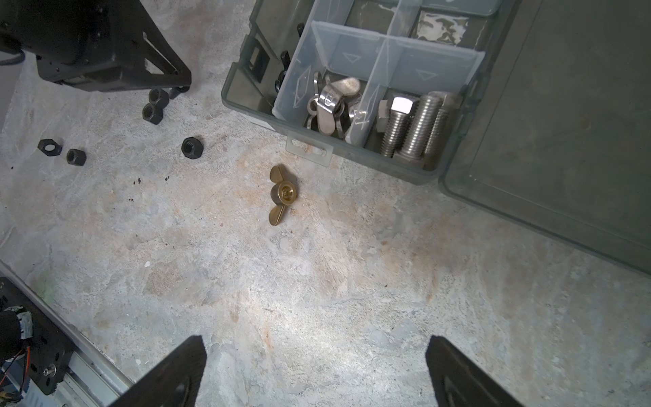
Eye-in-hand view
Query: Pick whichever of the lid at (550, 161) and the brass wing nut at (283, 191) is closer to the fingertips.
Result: The brass wing nut
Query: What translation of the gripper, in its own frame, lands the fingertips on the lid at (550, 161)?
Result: Right by 18.5 cm, up by 4.4 cm and forward by 11.3 cm
